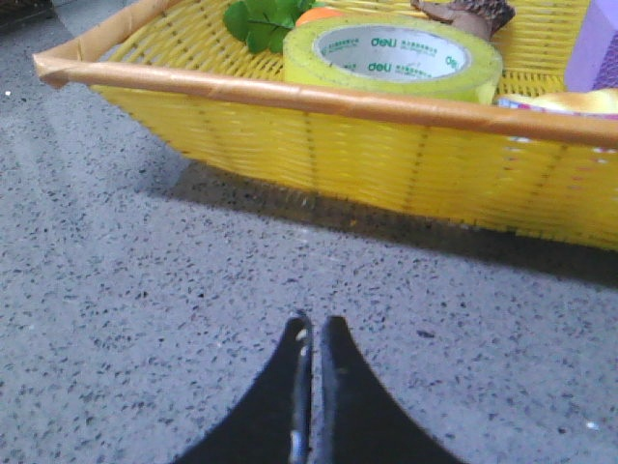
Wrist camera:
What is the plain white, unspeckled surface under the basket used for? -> The surface under the basket isn't plain white; it is grey and speckled.
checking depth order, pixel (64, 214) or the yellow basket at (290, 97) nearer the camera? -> The yellow basket at (290, 97).
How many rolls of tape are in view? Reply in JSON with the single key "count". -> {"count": 1}
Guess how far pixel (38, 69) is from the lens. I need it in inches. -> 8.2 inches.
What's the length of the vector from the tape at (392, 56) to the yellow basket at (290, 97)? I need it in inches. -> 5.7 inches.
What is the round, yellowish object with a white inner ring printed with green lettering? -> It is a roll of adhesive tape.
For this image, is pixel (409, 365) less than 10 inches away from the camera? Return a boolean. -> True
